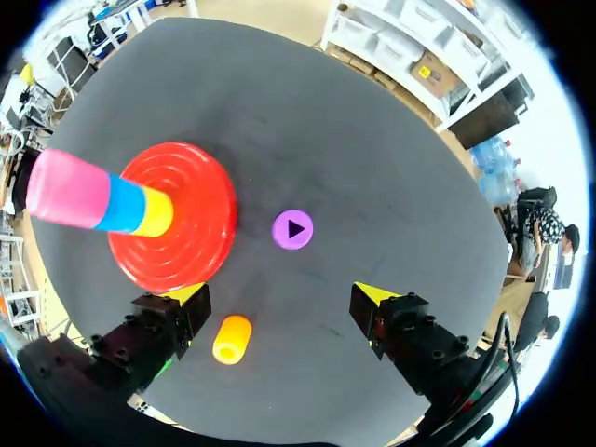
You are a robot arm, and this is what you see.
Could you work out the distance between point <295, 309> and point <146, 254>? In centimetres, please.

Approximately 17.2 cm

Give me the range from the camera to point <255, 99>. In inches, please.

Approximately 8.7 in

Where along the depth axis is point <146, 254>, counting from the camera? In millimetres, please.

Approximately 170 mm

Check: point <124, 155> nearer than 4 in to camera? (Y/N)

N

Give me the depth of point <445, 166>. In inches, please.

Approximately 9.1 in

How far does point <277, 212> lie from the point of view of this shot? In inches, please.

Approximately 8.1 in

